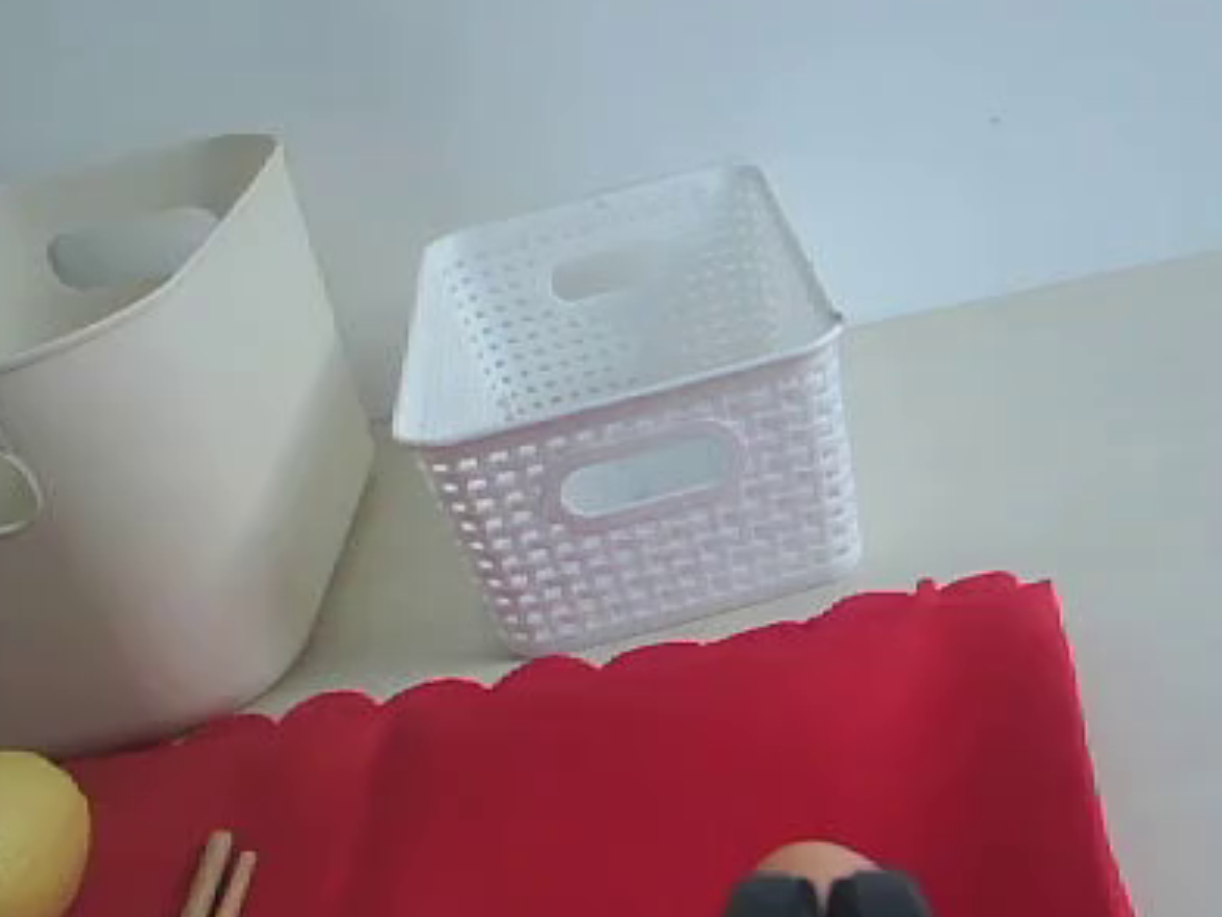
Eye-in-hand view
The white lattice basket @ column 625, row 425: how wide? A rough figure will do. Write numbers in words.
One hundred thirty millimetres.

